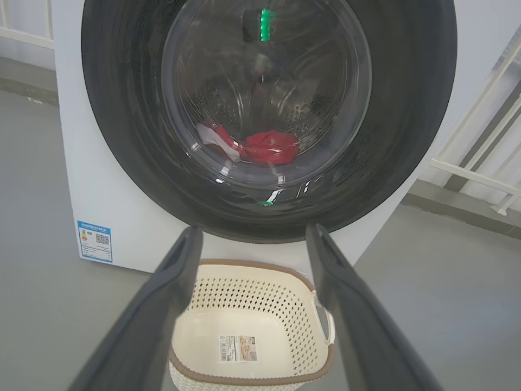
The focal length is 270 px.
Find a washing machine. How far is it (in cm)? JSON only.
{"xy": [262, 113], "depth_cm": 48.9}
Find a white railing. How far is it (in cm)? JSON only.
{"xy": [518, 190], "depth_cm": 148.1}
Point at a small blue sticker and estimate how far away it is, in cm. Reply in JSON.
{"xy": [93, 234], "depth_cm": 55.1}
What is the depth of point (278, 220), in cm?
46.0
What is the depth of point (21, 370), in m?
0.428
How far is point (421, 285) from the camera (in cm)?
90.9
